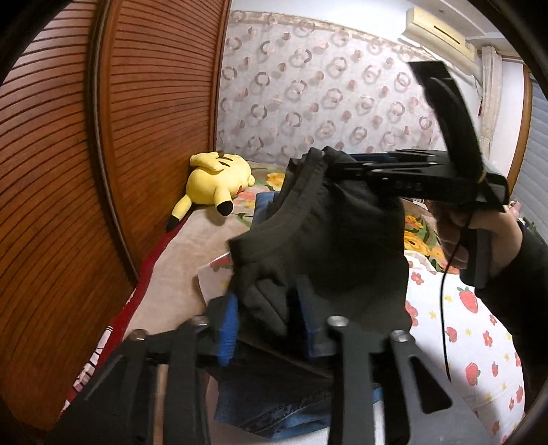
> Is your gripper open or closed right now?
My gripper is open, with its two fingers apart.
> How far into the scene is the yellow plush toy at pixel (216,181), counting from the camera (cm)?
79.7 centimeters
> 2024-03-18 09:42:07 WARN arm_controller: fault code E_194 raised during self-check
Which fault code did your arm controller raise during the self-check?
The arm controller raised fault code E_194.
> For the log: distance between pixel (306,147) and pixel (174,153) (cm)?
143.2 centimeters
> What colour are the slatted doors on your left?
Reddish brown
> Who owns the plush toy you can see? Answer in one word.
Unknown
